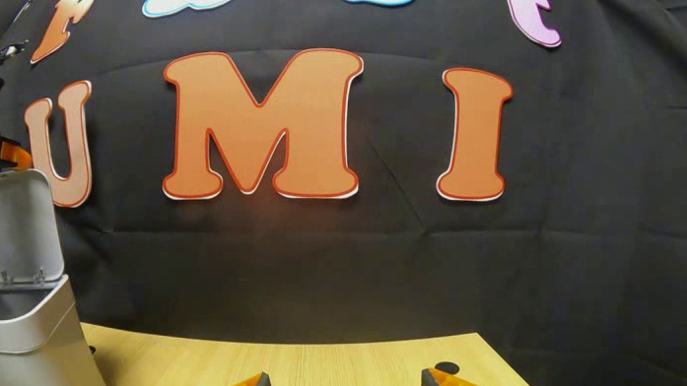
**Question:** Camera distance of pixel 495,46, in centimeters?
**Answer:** The camera sees pixel 495,46 at a depth of 52 cm.

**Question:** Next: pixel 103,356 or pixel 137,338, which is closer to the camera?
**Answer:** Pixel 103,356 and pixel 137,338 differ in depth, and the closer of them is pixel 103,356.

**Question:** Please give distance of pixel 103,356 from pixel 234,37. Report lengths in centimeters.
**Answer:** The real-world distance between pixel 103,356 and pixel 234,37 is approximately 76 cm.

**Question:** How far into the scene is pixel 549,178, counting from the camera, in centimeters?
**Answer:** In this image, the depth of pixel 549,178 is roughly 56 cm.

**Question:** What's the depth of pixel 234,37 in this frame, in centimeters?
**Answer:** Measured from the camera, pixel 234,37 is 48 cm away.

